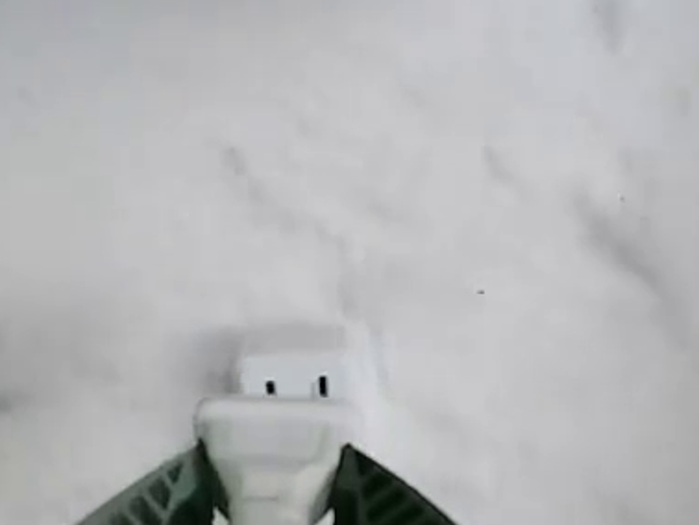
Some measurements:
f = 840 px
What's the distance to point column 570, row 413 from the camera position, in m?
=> It's roughly 0.203 m from the lens.
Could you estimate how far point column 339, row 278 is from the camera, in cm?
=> It's roughly 20.0 cm from the lens.
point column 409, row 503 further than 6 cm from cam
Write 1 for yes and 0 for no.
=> 1
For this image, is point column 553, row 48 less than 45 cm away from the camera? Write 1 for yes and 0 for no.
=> 1
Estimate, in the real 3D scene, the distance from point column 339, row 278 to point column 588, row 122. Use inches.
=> Somewhere around 2.5 in.
